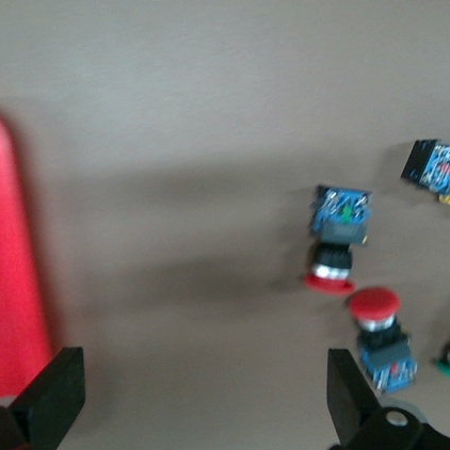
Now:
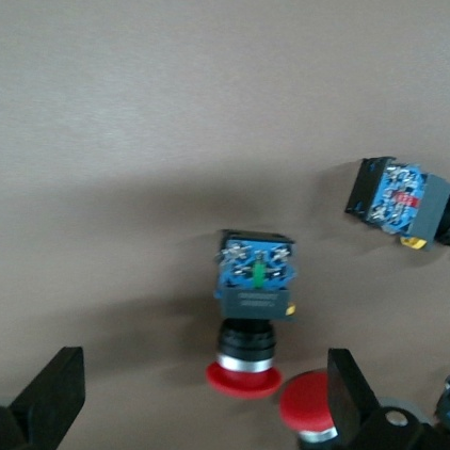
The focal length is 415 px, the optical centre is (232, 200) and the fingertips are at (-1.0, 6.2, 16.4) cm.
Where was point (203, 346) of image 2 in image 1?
[298, 264]
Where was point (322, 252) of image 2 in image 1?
[383, 204]
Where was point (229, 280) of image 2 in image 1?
[326, 217]
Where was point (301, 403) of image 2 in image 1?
[366, 304]
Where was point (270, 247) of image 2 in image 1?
[355, 196]
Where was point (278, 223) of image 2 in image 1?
[355, 182]
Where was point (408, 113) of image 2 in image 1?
out of view
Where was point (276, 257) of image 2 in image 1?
[358, 203]
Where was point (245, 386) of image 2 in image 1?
[331, 288]
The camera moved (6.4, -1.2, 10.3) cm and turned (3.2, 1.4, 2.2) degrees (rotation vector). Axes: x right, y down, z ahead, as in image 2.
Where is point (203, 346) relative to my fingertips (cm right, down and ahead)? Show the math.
Same point in image 1: (298, 264)
Lens distortion: small
With the camera's turn undone = (298, 264) rotated by (-3.2, -1.4, -2.2) degrees = (291, 285)
Shift in x = 291 - 203 = 88 px
Pixels from centre = 291 - 232 = 59 px
Depth = (focal length · move right - pixels from centre · move ahead) / shift = (415 · 6.4 - 59 · 10.3) / 88 = (2656 - 607.7) / 88 = 2048.3 / 88 = 23.3 cm
Right of the camera = (x - centre x) · depth / focal length = (203 - 232) · 23.3 / 415 = -1.6 cm
Down from the camera = (y - centre y) · depth / focal length = (346 - 200) · 23.3 / 415 = 8.2 cm
From the fingertips = (right, down, depth) - fingertips = (-1.6, 8.2, 23.3) - (-1.0, 6.2, 16.4) = (-0.6, 2.0, 6.9) cm
Between the fingers? no
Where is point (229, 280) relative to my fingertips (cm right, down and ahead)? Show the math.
Same point in image 1: (326, 217)
Lens distortion: small
With the camera's turn undone = (326, 217) rotated by (-3.2, -1.4, -2.2) degrees = (317, 237)
Shift in x = 317 - 229 = 88 px
Pixels from centre = 317 - 232 = 85 px
Depth = (focal length · move right - pixels from centre · move ahead) / shift = (415 · 6.4 - 85 · 10.3) / 88 = (2656 - 875.5) / 88 = 1780.5 / 88 = 20.2 cm
Right of the camera = (x - centre x) · depth / focal length = (229 - 232) · 20.2 / 415 = -0.1 cm
Down from the camera = (y - centre y) · depth / focal length = (280 - 200) · 20.2 / 415 = 3.9 cm
From the fingertips = (right, down, depth) - fingertips = (-0.1, 3.9, 20.2) - (-1.0, 6.2, 16.4) = (0.9, -2.3, 3.8) cm
Between the fingers? no
